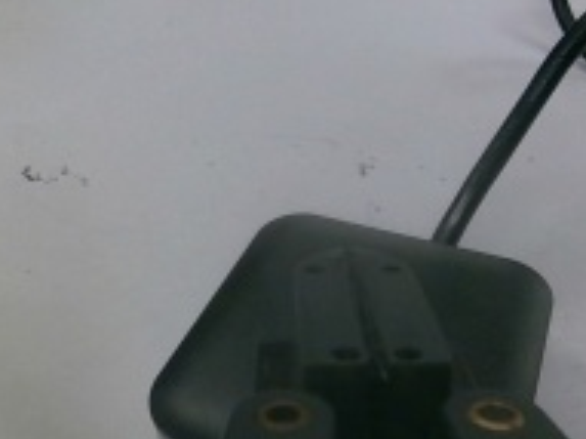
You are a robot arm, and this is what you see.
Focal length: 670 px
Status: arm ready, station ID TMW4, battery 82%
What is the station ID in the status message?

TMW4

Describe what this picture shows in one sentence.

A dark, rounded-corner object with a cable coming out of it sits on a pale, slightly marked surface, with dark gripper parts in front of it at the bottom of the view.

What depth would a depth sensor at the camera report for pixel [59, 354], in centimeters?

19.0 cm

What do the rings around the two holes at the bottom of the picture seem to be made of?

They seem to be made of a brass-coloured metal.

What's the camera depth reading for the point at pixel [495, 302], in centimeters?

11.9 cm

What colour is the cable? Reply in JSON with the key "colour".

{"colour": "black"}

